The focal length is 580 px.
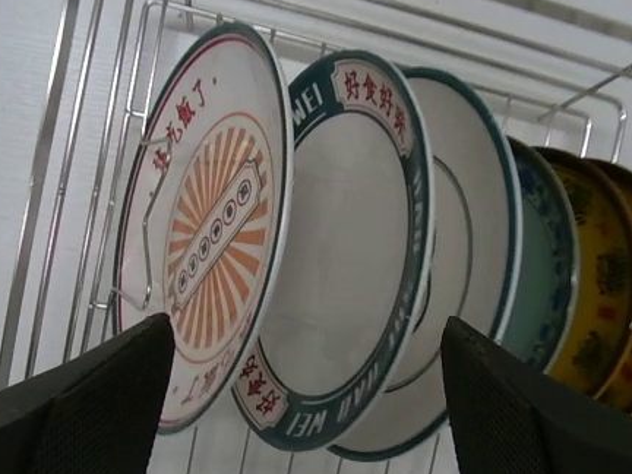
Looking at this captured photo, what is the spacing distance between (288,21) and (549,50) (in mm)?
154

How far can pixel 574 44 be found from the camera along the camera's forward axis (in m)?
0.385

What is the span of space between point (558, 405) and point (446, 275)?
153 mm

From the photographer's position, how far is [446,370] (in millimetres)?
142

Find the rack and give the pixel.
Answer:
(110,24)

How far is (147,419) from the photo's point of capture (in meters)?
0.128

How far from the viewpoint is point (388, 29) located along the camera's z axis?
0.366m

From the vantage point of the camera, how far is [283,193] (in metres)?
0.187

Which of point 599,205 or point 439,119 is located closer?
point 439,119

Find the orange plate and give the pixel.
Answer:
[214,228]

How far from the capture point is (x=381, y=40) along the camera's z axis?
36.4 centimetres

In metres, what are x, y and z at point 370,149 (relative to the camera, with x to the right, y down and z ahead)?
(0.024, -0.038, 0.252)

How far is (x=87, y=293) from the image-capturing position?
345 mm

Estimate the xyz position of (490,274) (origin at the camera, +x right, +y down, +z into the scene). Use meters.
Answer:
(0.064, 0.014, 0.207)

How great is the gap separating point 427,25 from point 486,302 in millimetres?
226

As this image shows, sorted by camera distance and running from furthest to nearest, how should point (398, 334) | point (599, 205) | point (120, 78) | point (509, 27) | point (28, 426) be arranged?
point (509, 27)
point (120, 78)
point (599, 205)
point (398, 334)
point (28, 426)

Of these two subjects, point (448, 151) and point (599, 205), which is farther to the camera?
point (599, 205)

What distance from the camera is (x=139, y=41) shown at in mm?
343

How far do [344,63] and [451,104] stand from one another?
0.176ft
